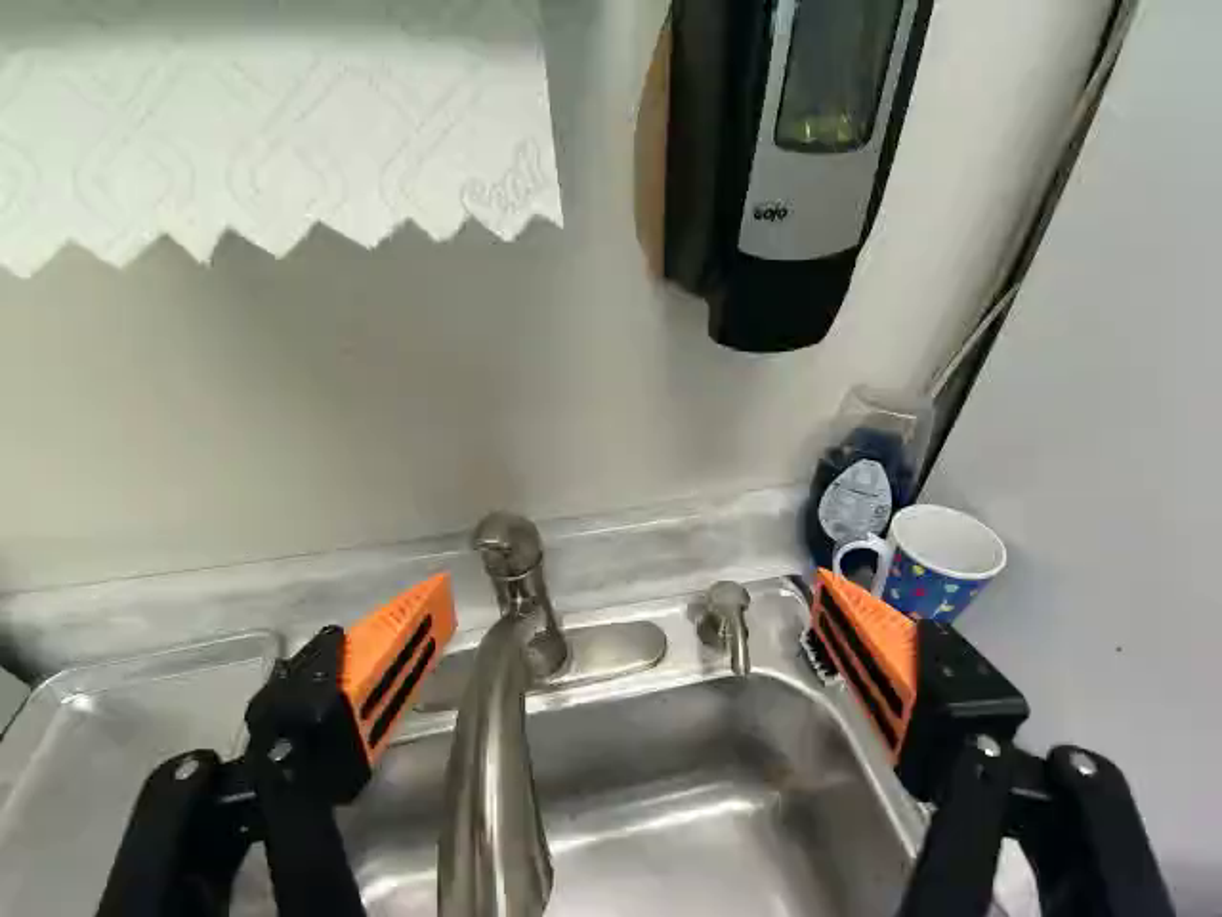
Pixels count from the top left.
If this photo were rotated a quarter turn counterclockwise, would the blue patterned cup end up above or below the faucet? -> Above
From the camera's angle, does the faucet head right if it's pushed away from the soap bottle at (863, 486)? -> No
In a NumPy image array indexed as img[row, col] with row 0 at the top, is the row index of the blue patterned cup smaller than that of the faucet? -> Yes
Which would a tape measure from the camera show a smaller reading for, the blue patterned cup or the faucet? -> The faucet
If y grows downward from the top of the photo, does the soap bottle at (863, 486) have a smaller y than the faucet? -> Yes
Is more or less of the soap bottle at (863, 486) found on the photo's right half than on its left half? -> More
